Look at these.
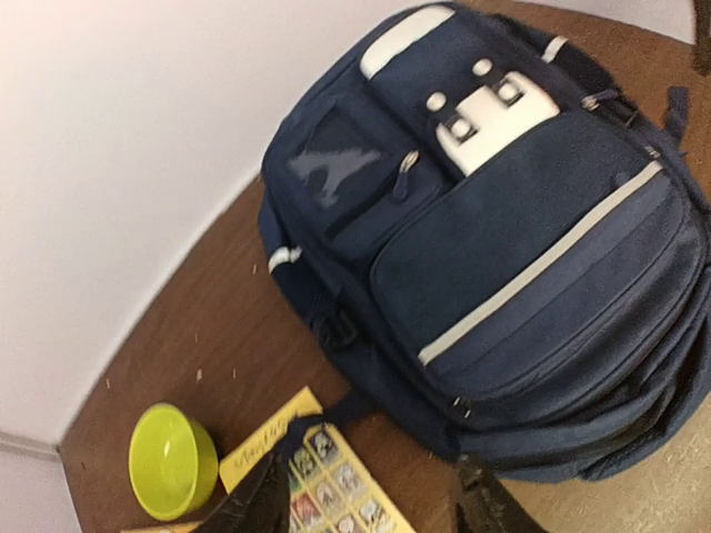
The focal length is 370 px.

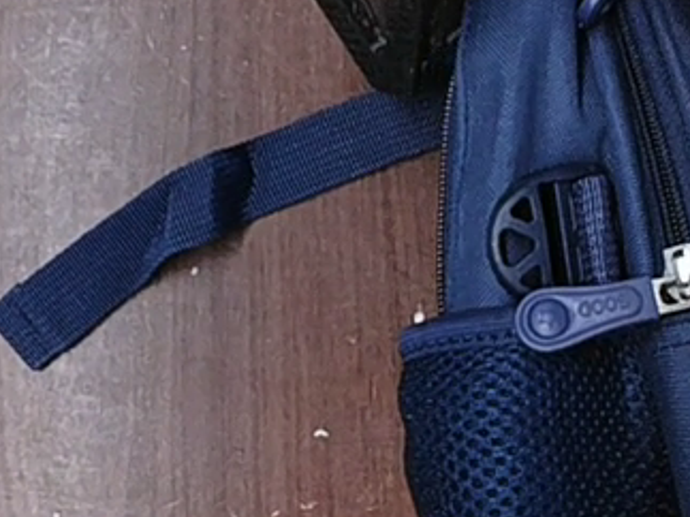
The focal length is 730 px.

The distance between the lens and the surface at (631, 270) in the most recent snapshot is 15.1 cm.
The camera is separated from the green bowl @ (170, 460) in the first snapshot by 33.6 cm.
